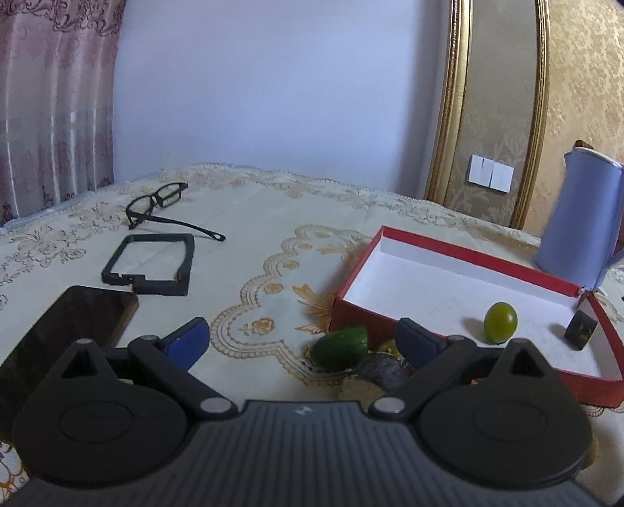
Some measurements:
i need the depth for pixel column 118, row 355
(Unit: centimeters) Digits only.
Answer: 7.7
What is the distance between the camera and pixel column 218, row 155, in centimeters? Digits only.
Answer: 97.7
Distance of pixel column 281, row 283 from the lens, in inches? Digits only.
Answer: 11.0
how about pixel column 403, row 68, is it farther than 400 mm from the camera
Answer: Yes
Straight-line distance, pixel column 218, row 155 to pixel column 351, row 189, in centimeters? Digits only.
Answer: 56.0
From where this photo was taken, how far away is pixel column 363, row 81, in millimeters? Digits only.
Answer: 837
